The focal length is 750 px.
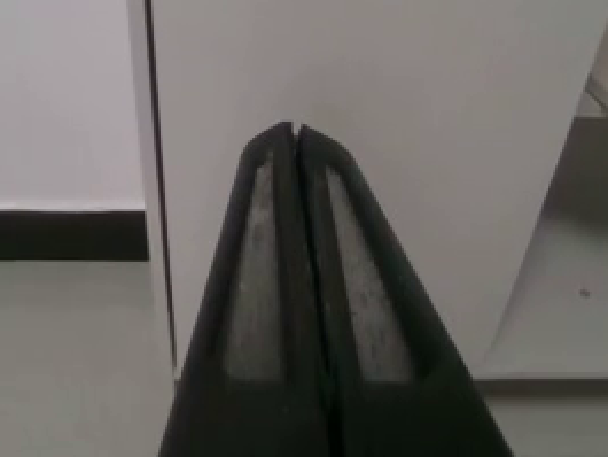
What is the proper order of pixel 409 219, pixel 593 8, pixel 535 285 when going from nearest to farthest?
pixel 593 8, pixel 409 219, pixel 535 285

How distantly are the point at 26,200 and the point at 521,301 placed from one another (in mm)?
541

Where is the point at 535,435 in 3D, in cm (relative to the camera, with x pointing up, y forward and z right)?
(-20.3, 78.5, 22.6)

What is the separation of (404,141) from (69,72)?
413 mm

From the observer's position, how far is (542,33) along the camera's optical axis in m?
0.437

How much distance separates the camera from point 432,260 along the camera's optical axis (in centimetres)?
55.5

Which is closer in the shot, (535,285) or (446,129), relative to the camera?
(446,129)

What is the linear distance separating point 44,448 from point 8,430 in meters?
0.045

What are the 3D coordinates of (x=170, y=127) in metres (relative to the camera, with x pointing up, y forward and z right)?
(0.061, 0.447, -0.081)

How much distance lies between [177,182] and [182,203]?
18mm

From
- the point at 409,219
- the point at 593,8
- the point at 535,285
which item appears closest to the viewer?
the point at 593,8

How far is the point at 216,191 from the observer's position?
19.00 inches

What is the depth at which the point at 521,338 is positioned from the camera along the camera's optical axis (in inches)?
27.70

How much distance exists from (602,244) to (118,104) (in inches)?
20.01

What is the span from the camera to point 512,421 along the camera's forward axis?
0.793 m

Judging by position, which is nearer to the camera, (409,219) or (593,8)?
(593,8)

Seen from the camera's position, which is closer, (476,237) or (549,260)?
(476,237)

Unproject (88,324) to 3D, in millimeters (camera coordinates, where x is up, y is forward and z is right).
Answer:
(-108, 841, -245)

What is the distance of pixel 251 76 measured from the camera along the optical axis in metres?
0.431

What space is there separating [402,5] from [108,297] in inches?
22.55

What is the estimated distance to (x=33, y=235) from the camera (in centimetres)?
86.5

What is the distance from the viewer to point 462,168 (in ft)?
1.638

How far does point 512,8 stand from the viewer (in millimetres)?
423
